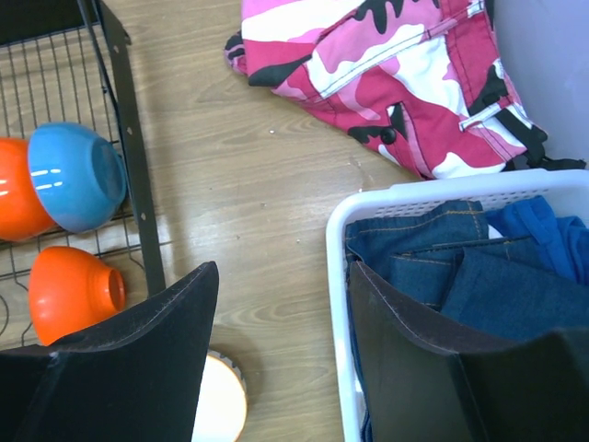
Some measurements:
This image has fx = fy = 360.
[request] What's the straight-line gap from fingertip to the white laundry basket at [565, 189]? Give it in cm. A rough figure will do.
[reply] 31
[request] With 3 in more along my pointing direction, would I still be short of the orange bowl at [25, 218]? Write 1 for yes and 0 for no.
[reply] 1
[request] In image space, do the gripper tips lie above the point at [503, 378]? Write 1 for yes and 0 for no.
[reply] 1
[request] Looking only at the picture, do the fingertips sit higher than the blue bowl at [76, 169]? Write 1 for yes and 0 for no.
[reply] 0
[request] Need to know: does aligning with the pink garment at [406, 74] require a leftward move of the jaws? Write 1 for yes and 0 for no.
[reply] 0
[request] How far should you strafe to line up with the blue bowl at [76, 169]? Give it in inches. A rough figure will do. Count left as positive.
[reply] 8
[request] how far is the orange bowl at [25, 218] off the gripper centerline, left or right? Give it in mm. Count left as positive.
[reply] 265
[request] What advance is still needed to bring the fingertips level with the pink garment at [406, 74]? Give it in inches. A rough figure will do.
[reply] 10
